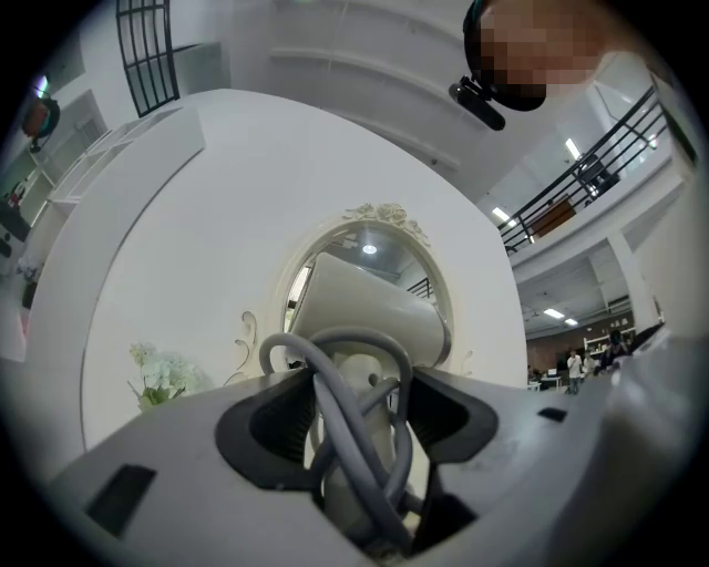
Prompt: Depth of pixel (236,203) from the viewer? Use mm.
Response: 435

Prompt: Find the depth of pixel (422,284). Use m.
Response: 0.524

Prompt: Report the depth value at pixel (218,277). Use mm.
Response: 338

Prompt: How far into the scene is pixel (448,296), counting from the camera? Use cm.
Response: 48.0

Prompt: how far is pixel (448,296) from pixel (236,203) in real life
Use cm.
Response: 73.2

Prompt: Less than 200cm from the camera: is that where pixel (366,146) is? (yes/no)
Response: yes

